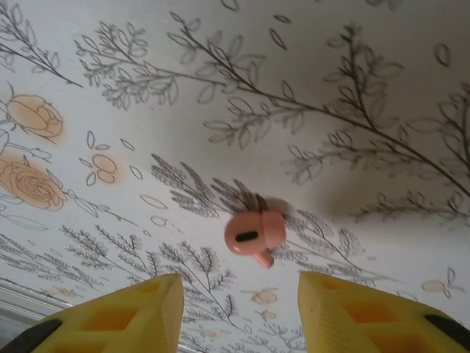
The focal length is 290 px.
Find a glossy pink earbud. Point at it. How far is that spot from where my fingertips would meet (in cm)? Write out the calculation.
Where the fingertips would meet: pixel (240, 285), depth ~ 9.3 cm
Glossy pink earbud: pixel (253, 233), depth ~ 9.9 cm
Ahead = object depth - fingertip depth = 9.9 - 9.3 = 0.6 cm
Right of the fingertips ~ 0.5 cm
Down from the fingertips ~ -1.6 cm
Total distance = sqrt(ahead**2 + right**2 + down**2) = sqrt(0.6**2 + 0.5**2 + (-1.6)**2) = 1.8 cm
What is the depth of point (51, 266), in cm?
16.4
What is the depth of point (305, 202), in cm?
10.0
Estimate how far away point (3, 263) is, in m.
0.173
